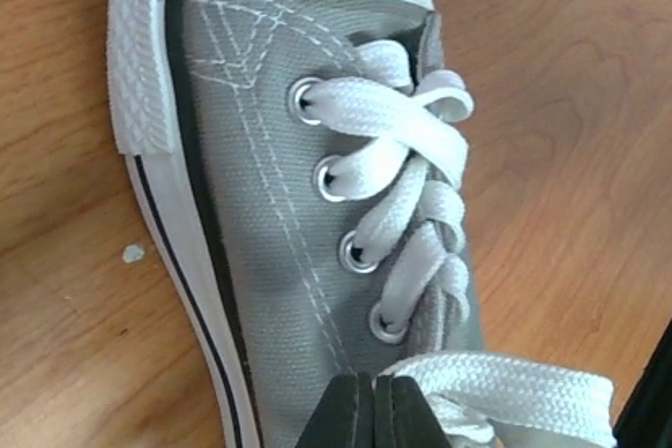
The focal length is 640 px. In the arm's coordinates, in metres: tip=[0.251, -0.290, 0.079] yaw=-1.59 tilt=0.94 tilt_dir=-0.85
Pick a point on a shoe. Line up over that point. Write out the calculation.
Shoe: at (271, 168)
Spot straight below the gripper: (160, 367)
Gap right in the picture ≈ -0.001 m
Gap up in the picture ≈ 0.041 m
Picture right, in the arm's axes = (cos(yaw), sin(yaw)) = (cos(-1.59), sin(-1.59)) = (-0.019, -1.000)
Picture up, in the arm's axes = (-sin(yaw), cos(yaw)) = (1.000, -0.019)
Move = gap right × picture right + gap up × picture up = -0.001 × (-0.019, -1.000) + 0.041 × (1.000, -0.019) = (0.041, 0.000) m
Goal = tip + move = (0.251, -0.290) + (0.041, 0.000) = (0.292, -0.290) m
Distance to move = √(0.041² + 0.000²) = 0.041 m
Already lined up (within 0.02 m)? 0.041 ≥ 0.02, so no
